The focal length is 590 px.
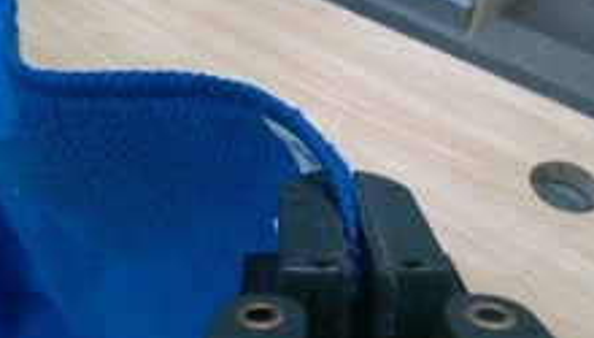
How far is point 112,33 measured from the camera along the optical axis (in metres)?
0.520

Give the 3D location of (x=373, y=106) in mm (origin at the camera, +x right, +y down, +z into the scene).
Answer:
(60, -48, 459)

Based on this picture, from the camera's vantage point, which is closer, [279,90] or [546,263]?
[546,263]

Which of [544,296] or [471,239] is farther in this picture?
[471,239]

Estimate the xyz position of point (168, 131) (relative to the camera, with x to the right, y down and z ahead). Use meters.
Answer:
(-0.029, -0.009, 0.133)

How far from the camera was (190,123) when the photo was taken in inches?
5.00

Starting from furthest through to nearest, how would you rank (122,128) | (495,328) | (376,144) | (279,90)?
(279,90) > (376,144) > (122,128) > (495,328)

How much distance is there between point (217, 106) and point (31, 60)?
429 millimetres

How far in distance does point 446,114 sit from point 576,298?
0.562 feet

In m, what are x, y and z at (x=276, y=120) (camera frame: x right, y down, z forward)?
(-0.004, -0.009, 0.106)

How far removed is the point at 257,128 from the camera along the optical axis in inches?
4.42

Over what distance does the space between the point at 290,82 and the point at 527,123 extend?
187 mm

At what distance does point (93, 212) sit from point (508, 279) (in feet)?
0.861

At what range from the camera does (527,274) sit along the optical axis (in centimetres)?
34.9

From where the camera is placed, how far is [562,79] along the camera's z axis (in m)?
1.505

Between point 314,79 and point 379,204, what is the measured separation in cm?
39.6

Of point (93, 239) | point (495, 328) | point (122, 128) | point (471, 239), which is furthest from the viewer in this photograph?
point (471, 239)

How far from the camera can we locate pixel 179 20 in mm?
540

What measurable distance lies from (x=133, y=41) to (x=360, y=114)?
0.212 m

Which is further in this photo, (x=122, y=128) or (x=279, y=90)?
(x=279, y=90)

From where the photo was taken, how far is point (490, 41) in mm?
1620

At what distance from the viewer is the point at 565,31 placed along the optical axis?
65.88 inches

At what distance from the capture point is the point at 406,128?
44.1 cm
